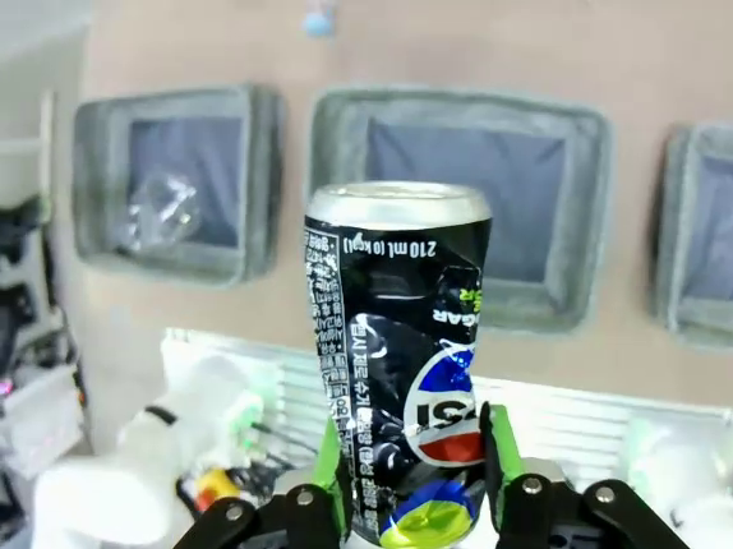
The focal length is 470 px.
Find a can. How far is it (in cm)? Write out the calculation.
Position in the image: (402, 346)
Edges: (321, 365), (469, 369)
Size in the image = sqrt((469 - 321)^2 + (369 - 365)^2) = 148 px
Actual size: about 3.7 cm
Depth = focal length * actual size / size in the image = 470 * 3.7 / 148 = 11.8 cm
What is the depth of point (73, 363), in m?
1.946
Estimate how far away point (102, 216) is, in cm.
55.3
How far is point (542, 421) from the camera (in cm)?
70.9
